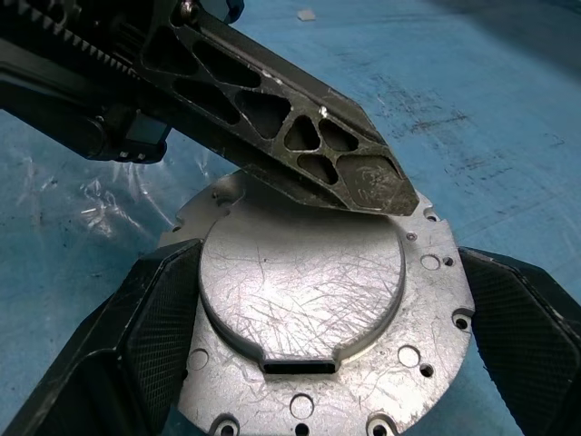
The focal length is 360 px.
The range from the camera to the motor housing at (309, 309) is 8.1 centimetres.
The range from the camera to the spot at pixel (389, 302) is 8.2 centimetres.
The range from the camera to the spot at pixel (93, 218) is 15.0 centimetres.
The range from the camera to the spot at pixel (18, 283) is 12.5 centimetres.
